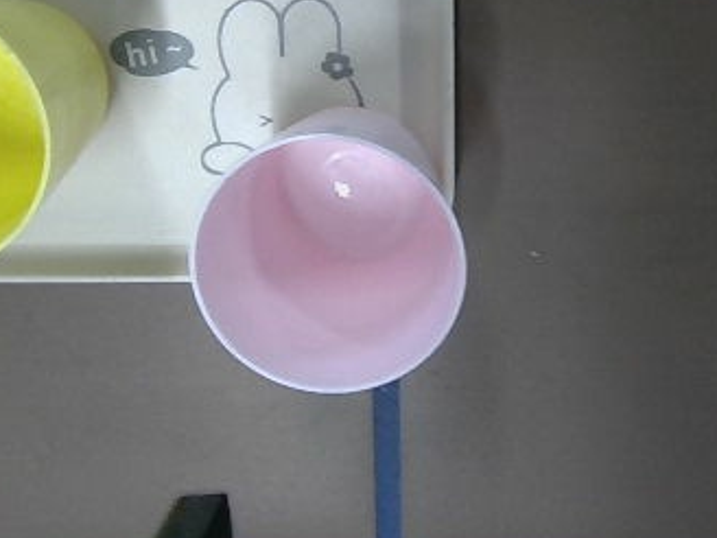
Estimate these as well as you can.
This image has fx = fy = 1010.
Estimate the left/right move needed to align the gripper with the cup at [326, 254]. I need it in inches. 2.6 in to the left
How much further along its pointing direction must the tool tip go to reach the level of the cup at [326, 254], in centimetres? 20.7 cm
